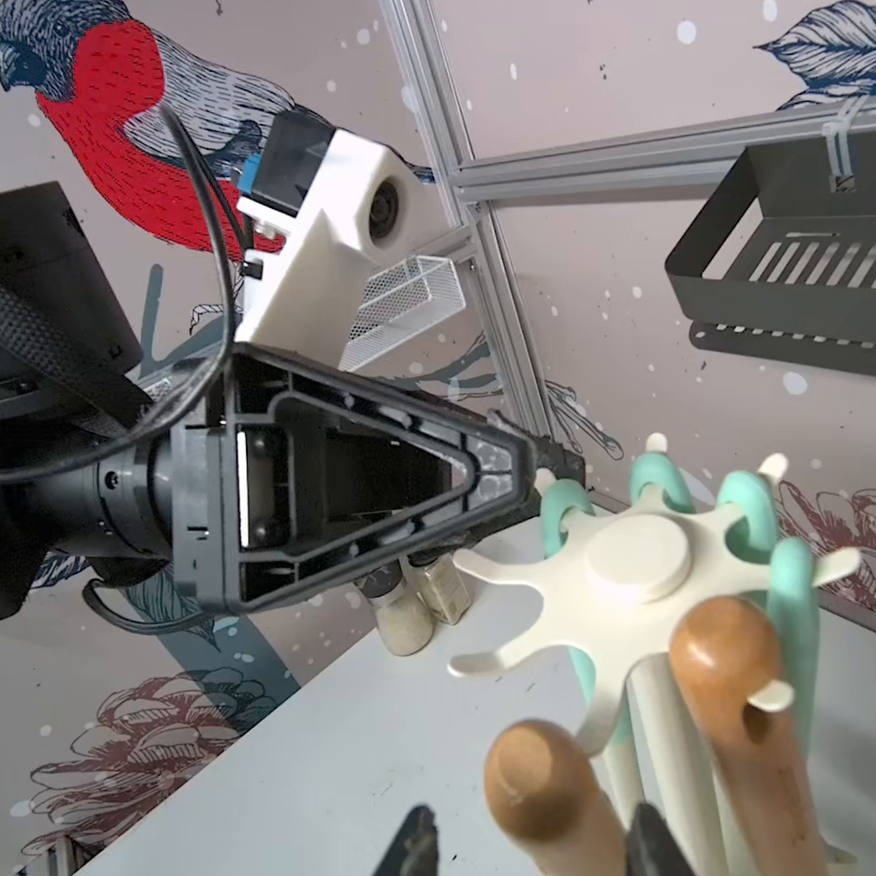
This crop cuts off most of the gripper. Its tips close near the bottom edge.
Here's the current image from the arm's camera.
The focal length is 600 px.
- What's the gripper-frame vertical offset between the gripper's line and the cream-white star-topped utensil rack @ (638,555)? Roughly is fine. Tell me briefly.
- 6 millimeters up in the wrist view.
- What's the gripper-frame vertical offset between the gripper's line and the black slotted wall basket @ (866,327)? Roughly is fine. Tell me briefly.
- 20 millimeters up in the wrist view.
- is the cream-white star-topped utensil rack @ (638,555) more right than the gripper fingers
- Yep
